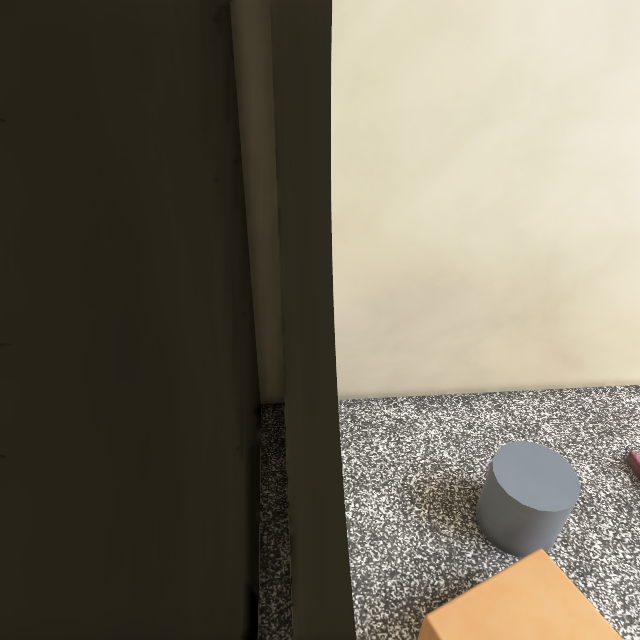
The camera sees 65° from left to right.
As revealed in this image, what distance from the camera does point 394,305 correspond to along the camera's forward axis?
1290mm

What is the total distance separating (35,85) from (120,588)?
7.22 inches

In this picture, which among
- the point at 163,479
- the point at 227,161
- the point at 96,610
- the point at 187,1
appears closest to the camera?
the point at 96,610

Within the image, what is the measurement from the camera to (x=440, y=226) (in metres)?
1.165

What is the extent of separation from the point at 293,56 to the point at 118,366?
18.4 cm

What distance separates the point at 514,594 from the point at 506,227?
30.46 inches

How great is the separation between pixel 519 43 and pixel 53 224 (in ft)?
3.429

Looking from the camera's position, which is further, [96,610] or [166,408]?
[166,408]

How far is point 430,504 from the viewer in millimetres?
1206

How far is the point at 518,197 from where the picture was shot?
113.8 cm

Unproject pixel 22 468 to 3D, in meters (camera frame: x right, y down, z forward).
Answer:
(-0.077, 0.038, 0.128)

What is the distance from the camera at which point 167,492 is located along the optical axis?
11.14 inches

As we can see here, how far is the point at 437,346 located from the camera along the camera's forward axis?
138.8cm

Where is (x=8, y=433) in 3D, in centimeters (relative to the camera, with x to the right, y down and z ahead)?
(-7.7, 2.8, 12.3)

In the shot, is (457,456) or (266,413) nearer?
(457,456)

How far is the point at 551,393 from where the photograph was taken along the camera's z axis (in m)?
1.519

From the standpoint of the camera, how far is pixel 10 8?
131 millimetres

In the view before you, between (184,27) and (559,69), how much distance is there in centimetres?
86.3

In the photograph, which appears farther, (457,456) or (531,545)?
(457,456)

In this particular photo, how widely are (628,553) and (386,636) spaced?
23.12 inches

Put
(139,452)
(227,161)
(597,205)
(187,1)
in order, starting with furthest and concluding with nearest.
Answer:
(597,205) > (227,161) > (187,1) > (139,452)

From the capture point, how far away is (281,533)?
1.140 meters

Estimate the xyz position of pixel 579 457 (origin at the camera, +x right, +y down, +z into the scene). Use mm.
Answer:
(692, 367, 1327)
